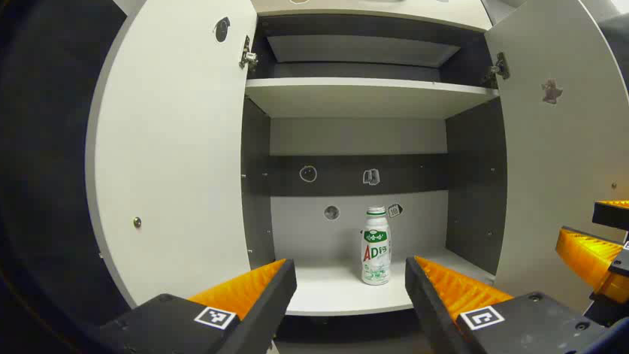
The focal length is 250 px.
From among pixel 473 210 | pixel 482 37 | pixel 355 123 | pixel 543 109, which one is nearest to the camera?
pixel 543 109

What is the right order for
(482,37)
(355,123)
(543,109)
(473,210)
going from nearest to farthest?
1. (543,109)
2. (482,37)
3. (473,210)
4. (355,123)

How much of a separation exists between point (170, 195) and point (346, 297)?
0.401 metres

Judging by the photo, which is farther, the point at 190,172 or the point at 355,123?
the point at 355,123

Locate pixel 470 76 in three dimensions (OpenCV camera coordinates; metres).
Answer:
(0.359, -0.262, 0.428)

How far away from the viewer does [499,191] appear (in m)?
0.380

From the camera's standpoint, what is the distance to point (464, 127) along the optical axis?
50.6 cm

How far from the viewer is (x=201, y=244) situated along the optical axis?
250 mm

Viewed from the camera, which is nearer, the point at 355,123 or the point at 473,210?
the point at 473,210

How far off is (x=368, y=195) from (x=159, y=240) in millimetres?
529

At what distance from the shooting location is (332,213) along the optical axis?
2.084 ft

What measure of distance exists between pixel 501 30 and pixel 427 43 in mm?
195

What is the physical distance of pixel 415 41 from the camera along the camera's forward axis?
0.440m

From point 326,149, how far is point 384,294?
1.395 ft

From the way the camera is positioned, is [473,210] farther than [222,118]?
Yes

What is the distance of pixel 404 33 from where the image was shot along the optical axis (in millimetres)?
405

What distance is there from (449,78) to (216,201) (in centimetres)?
64.2

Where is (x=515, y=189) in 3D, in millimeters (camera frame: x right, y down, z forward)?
(355, 39, 320)

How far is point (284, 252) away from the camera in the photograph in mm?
653

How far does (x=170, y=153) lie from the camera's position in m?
0.199

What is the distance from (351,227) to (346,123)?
31.8 cm

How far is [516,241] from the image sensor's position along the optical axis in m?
0.312

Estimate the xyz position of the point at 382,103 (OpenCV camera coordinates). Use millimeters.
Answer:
(142, -178, 474)
